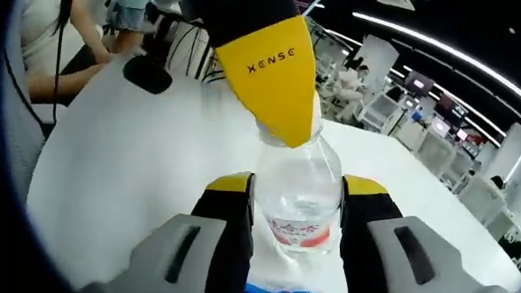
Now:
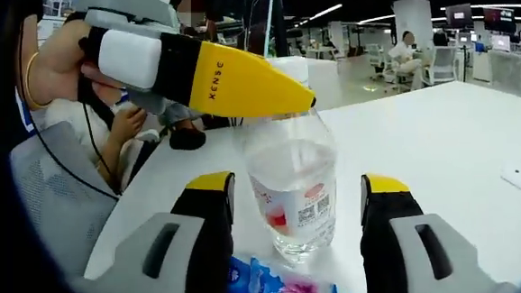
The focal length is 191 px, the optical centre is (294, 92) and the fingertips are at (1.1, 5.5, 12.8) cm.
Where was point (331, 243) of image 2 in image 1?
[321, 253]
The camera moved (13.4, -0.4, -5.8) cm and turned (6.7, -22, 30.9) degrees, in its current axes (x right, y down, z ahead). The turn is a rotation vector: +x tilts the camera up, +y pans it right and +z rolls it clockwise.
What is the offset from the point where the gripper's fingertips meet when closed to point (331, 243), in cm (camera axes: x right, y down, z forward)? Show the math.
Match in image 1: (321, 253)
Lens distortion: too large to triangulate
Estimated depth ≈ 14.2 cm
Right of the camera ≈ 3.6 cm
Down from the camera ≈ 15.1 cm
Offset = (right, down, depth) - fingertips = (3.6, 15.1, 14.2) - (1.1, 5.5, 12.8) = (2.5, 9.6, 1.4) cm
Between the fingers? no
